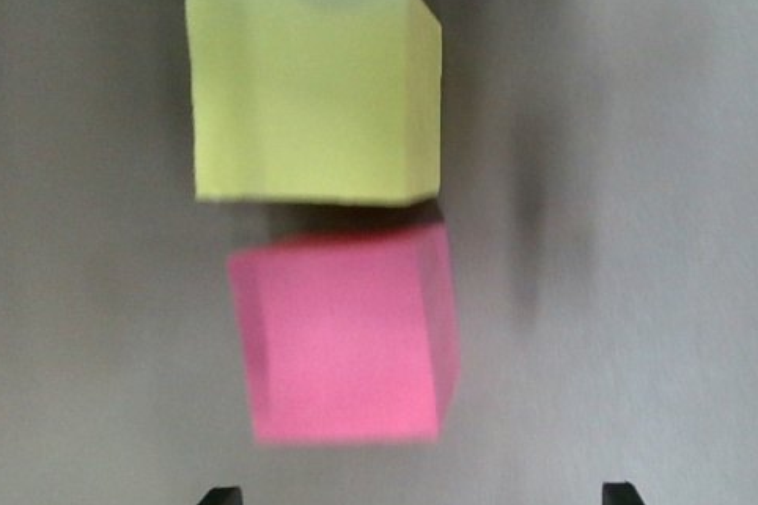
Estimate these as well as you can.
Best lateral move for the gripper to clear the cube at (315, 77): right.
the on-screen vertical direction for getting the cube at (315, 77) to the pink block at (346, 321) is down
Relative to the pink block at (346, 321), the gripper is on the right.
